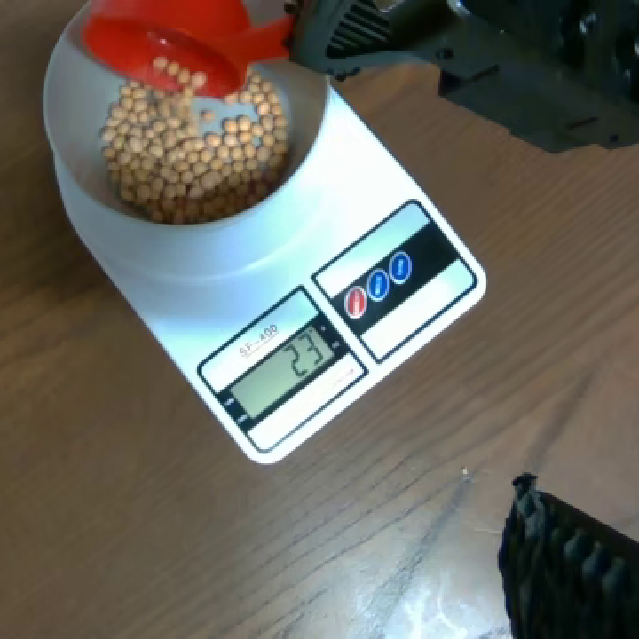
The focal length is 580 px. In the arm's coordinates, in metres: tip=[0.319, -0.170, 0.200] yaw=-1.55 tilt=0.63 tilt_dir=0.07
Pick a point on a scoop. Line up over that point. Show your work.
Scoop: pixel (194, 32)
Where the gripper would land: (249, 457)
Error right in the picture ≈ -0.018 m
Error up in the picture ≈ 0.148 m
Picture right, in the arm's axes = (cos(yaw), sin(yaw)) = (cos(-1.55), sin(-1.55)) = (0.021, -1.000)
Picture up, in the arm's axes = (-sin(yaw), cos(yaw)) = (1.000, 0.021)
Move = error right × picture right + error up × picture up = -0.018 × (0.021, -1.000) + 0.148 × (1.000, 0.021) = (0.148, 0.021) m
Goal = tip + move = (0.319, -0.170) + (0.148, 0.021) = (0.467, -0.149) m
Length of the move = √(0.148² + 0.021²) = 0.149 m
Lined up already (within 0.02 m)? 0.149 ≥ 0.02, so no
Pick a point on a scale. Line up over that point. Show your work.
Scale: pixel (290, 295)
Where the gripper would land: (249, 457)
Error right in the picture ≈ 0.020 m
Error up in the picture ≈ 0.080 m
Picture right, in the arm's axes = (cos(yaw), sin(yaw)) = (cos(-1.55), sin(-1.55)) = (0.021, -1.000)
Picture up, in the arm's axes = (-sin(yaw), cos(yaw)) = (1.000, 0.021)
Move = error right × picture right + error up × picture up = 0.020 × (0.021, -1.000) + 0.080 × (1.000, 0.021) = (0.080, -0.018) m
Goal = tip + move = (0.319, -0.170) + (0.080, -0.018) = (0.399, -0.188) m
Length of the move = √(0.080² + (-0.018)²) = 0.082 m
Lined up already (within 0.02 m)? 0.082 ≥ 0.02, so no
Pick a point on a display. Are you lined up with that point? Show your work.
Display: pixel (290, 366)
Where the gripper would land: (249, 457)
Error right in the picture ≈ 0.020 m
Error up in the picture ≈ 0.045 m
Picture right, in the arm's axes = (cos(yaw), sin(yaw)) = (cos(-1.55), sin(-1.55)) = (0.021, -1.000)
Picture up, in the arm's axes = (-sin(yaw), cos(yaw)) = (1.000, 0.021)
Move = error right × picture right + error up × picture up = 0.020 × (0.021, -1.000) + 0.045 × (1.000, 0.021) = (0.045, -0.019) m
Goal = tip + move = (0.319, -0.170) + (0.045, -0.019) = (0.364, -0.189) m
Length of the move = √(0.045² + (-0.019)²) = 0.049 m
Lined up (within 0.02 m)? 0.049 ≥ 0.02, so no
